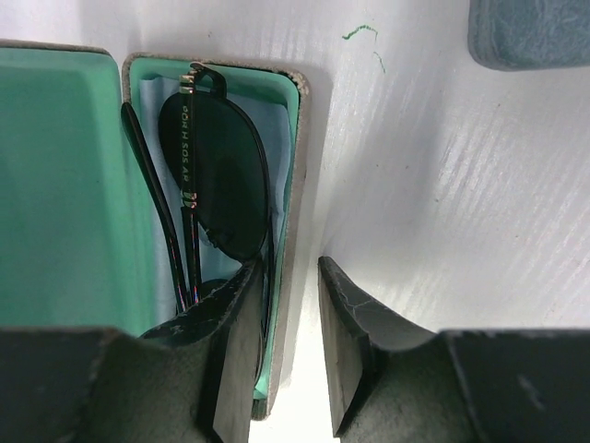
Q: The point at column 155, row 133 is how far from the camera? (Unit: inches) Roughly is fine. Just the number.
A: 5
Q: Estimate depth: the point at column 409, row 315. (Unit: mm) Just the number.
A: 149
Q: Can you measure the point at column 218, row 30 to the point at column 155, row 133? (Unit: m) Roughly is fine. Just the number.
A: 0.04
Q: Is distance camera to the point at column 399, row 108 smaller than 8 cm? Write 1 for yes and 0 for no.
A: 0
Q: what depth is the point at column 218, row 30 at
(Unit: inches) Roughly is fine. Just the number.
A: 5
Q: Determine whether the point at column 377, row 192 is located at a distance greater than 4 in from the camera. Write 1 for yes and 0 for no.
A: 1
